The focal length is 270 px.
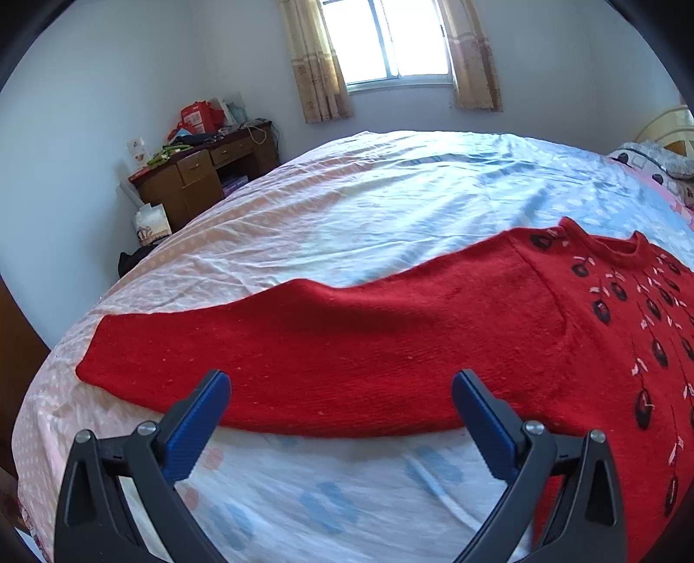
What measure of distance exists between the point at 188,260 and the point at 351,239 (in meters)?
0.215

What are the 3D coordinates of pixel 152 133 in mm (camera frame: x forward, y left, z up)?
(1327, 1391, 1213)

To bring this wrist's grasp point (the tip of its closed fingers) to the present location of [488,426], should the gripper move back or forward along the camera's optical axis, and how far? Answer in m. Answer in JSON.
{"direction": "back", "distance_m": 0.060}

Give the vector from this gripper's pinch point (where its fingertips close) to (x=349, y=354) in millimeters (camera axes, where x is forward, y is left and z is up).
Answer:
(30, -7, -2)

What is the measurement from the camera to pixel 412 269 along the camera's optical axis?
21.8 centimetres

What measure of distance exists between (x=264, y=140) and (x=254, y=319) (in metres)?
2.115

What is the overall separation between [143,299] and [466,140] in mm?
973

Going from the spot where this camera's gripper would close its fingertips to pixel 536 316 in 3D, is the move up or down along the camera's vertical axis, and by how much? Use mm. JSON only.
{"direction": "up", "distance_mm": 20}

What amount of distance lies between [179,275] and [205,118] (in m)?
1.998

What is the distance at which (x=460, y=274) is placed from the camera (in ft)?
0.656

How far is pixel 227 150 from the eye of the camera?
150.6 cm

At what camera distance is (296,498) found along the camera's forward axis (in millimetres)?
100

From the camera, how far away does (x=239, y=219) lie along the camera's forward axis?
0.351m

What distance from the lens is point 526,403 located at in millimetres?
103

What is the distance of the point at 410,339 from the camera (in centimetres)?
15.9

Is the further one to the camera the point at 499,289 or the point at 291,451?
the point at 499,289

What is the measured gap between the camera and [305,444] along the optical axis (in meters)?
0.123

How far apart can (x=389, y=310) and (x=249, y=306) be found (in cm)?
11.2

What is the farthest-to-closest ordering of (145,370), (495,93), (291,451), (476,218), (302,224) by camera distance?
(495,93)
(302,224)
(476,218)
(145,370)
(291,451)

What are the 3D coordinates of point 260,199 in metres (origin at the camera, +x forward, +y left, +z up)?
(0.410, 0.130, 0.160)

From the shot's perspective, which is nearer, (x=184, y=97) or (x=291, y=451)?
(x=291, y=451)

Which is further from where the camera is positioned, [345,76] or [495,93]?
[345,76]

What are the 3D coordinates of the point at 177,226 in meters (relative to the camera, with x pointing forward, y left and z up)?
(1.430, 1.036, 0.443)

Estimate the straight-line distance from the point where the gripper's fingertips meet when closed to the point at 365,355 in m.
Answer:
0.031

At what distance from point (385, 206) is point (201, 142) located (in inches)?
61.46

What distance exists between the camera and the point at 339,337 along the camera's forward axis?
6.76 inches

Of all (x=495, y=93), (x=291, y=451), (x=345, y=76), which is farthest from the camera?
(x=345, y=76)
